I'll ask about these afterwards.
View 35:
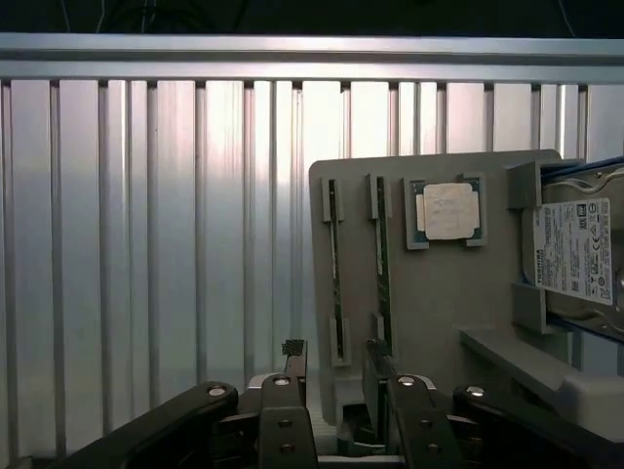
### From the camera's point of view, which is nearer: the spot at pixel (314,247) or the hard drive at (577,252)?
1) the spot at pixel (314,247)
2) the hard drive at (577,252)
2

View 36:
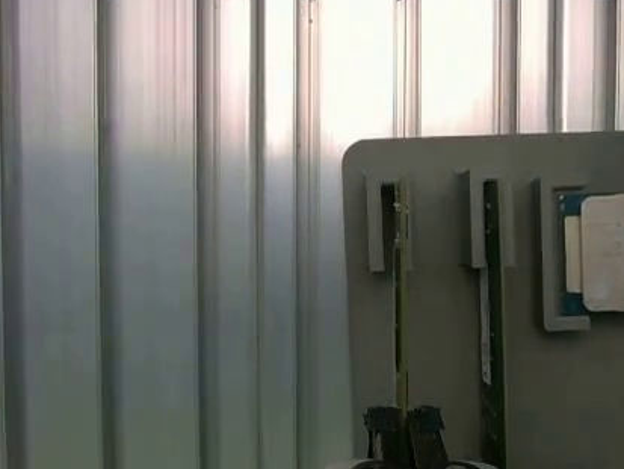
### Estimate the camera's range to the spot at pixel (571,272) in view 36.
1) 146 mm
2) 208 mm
2

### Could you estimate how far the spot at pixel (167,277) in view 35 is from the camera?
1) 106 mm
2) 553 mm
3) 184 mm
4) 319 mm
4

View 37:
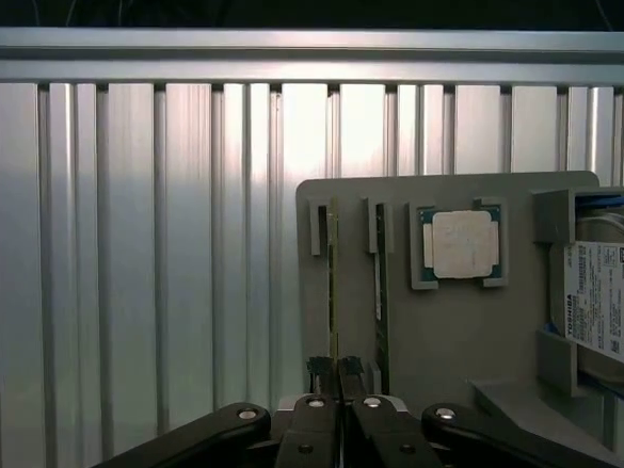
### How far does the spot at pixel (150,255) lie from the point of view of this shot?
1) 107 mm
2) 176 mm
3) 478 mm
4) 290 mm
4

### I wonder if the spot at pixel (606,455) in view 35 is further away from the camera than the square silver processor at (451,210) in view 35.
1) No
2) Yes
1

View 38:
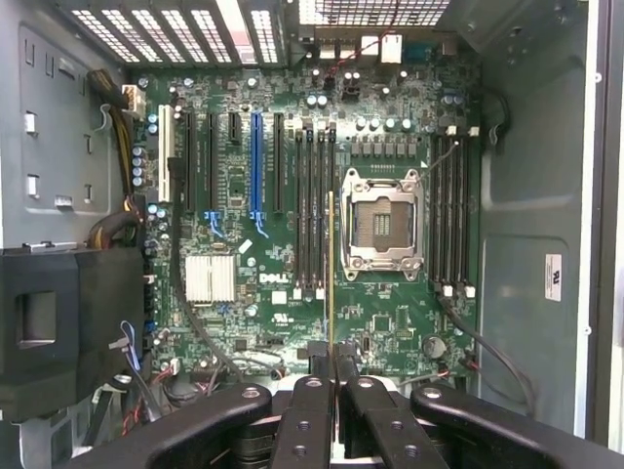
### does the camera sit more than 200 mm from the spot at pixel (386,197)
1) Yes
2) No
1

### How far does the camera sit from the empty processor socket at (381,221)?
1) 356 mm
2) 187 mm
1

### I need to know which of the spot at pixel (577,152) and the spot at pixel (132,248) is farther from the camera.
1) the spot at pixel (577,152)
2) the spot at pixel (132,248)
2

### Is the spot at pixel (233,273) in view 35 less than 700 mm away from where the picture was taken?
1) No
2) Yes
2

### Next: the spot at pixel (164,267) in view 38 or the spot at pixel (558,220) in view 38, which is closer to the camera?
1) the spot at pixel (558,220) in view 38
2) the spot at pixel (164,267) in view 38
1

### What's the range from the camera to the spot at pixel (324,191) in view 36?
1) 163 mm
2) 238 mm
2

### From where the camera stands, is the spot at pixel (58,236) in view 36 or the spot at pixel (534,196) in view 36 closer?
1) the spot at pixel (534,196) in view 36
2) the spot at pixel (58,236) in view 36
1

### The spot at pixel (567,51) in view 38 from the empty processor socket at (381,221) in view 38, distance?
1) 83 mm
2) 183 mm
2

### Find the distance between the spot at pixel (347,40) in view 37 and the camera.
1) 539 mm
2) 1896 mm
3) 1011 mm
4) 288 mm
4

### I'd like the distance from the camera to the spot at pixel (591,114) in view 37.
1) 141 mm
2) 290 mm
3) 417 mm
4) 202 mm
2

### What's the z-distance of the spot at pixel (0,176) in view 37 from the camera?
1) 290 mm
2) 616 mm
1

